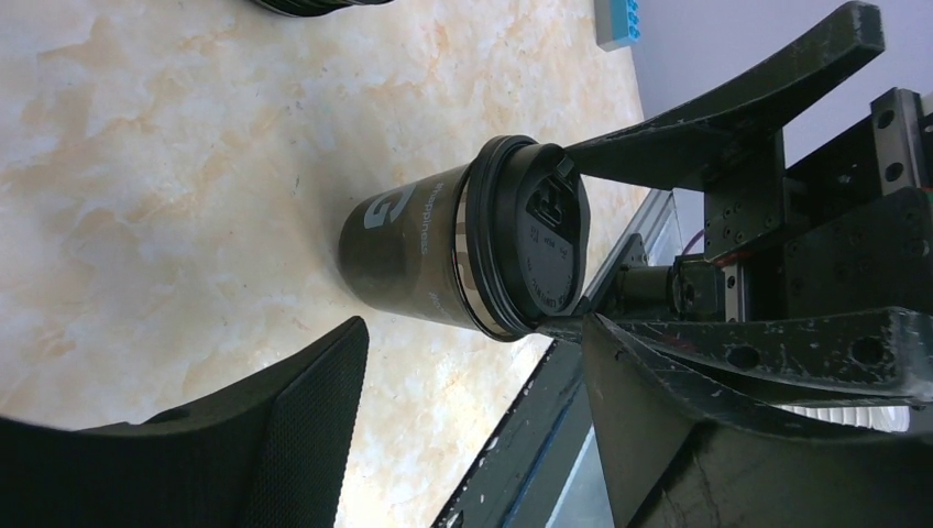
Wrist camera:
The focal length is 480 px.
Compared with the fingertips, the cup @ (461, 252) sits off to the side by 5 millimeters to the left.
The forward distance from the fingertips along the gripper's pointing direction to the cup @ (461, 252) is 43 millimeters.
